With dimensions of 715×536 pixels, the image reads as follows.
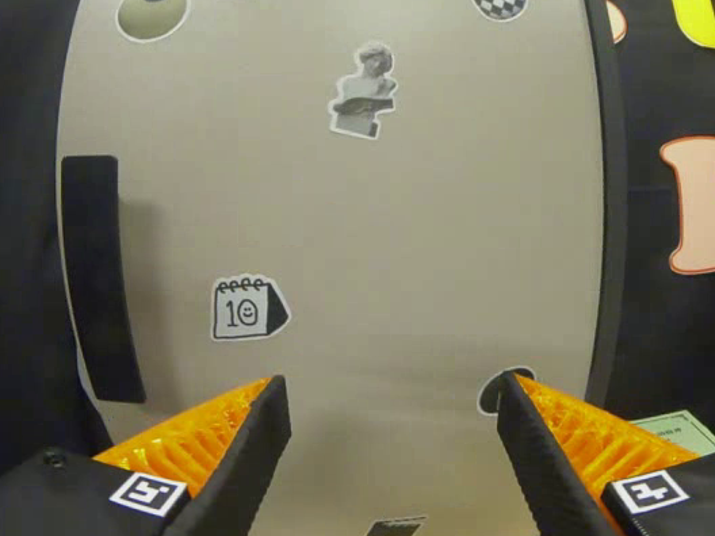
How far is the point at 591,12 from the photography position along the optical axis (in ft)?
0.77

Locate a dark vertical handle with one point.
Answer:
(99, 275)

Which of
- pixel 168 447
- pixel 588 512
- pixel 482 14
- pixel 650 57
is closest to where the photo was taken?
pixel 588 512

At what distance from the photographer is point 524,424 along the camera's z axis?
0.12 meters

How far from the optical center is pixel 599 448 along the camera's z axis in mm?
94

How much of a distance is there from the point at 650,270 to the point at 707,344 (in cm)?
25.1

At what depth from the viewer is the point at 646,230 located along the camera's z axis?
0.70m

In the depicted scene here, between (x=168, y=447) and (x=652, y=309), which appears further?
(x=652, y=309)

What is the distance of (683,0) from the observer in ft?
1.88

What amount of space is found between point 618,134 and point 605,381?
225 mm

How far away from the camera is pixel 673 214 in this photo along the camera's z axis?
2.218 feet

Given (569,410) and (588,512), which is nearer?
(588,512)

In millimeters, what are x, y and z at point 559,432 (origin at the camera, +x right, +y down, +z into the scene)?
(56, 56, 108)

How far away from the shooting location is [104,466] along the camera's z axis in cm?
7.7

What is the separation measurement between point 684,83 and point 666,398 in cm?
76.5

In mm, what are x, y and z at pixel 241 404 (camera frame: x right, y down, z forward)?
(-37, 50, 130)

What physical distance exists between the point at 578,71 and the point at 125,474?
1.143 ft

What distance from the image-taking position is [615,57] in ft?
0.78
